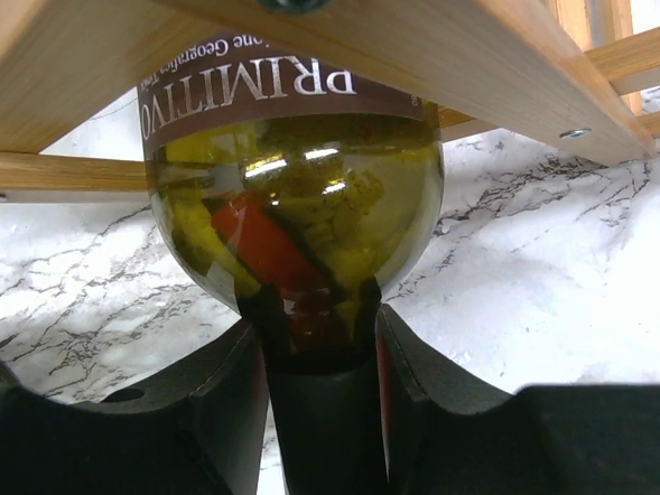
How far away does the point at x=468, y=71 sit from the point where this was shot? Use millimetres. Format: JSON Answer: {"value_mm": 63}
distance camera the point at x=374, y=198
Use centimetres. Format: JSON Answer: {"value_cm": 8.8}
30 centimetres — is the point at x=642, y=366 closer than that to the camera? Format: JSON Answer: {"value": true}
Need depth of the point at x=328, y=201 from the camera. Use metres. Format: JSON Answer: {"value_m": 0.084}
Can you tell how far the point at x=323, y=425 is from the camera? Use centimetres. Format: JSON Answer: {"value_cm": 10.0}
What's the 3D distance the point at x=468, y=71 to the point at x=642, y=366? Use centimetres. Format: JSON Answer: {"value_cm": 21.1}
